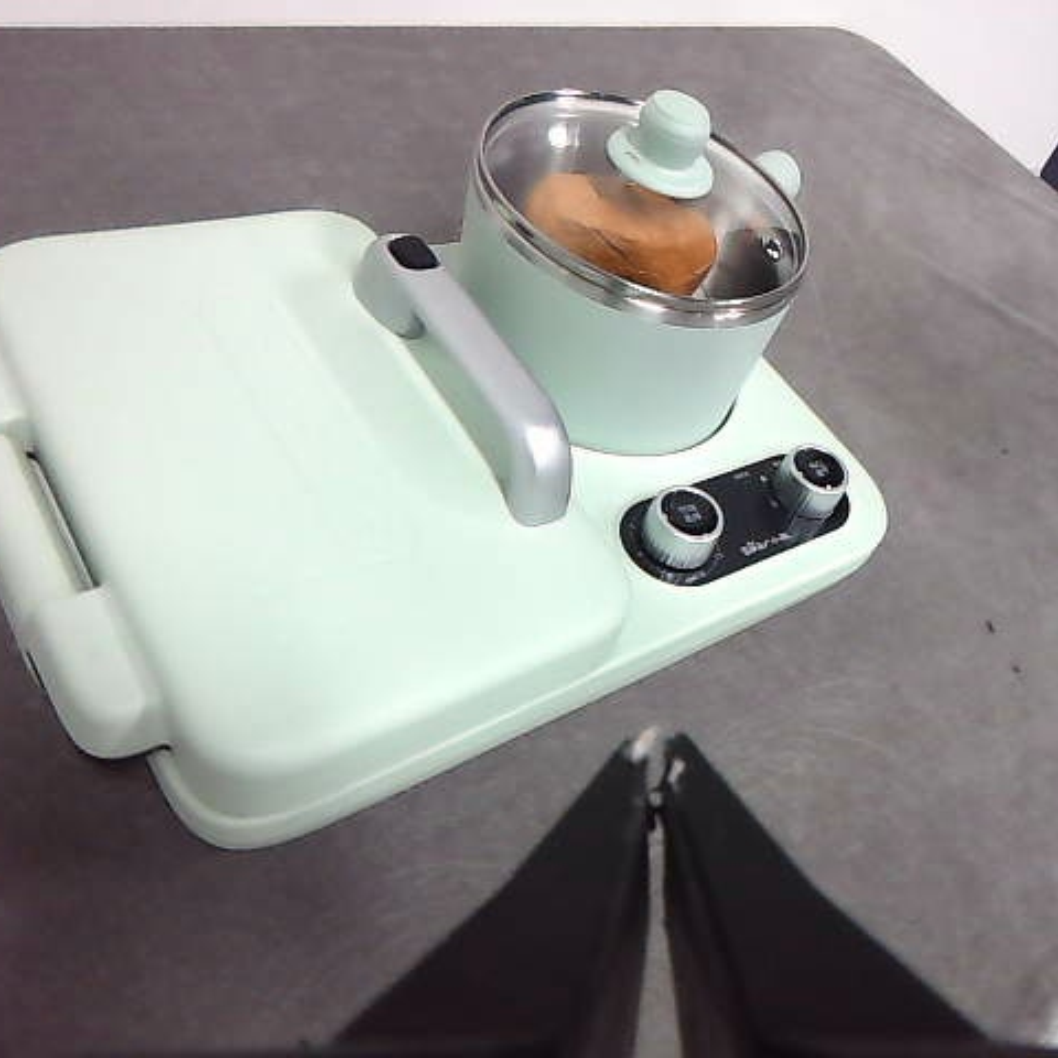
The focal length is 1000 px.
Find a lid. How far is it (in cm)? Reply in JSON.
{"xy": [622, 192], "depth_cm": 44.9}
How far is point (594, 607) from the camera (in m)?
0.37
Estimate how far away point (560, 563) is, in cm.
37.6
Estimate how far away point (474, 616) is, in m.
0.35
